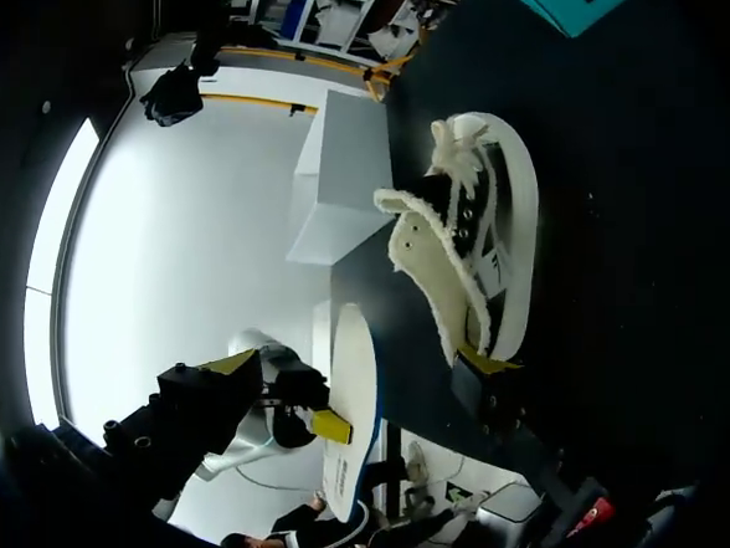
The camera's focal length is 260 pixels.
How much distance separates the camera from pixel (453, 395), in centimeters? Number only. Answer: 28.0
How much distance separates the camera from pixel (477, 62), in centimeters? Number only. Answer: 24.5
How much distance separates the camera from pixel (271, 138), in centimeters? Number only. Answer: 157.2
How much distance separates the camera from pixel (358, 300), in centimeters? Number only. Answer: 57.7
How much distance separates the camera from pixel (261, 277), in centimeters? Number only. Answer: 147.3
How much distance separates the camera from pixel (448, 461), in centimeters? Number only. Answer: 116.9
